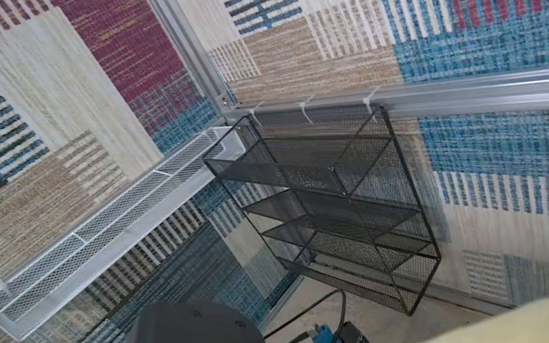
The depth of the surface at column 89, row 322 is 70cm.
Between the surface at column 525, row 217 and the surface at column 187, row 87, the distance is 64cm.
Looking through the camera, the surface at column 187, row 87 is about 80cm away.
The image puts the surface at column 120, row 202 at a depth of 71cm.
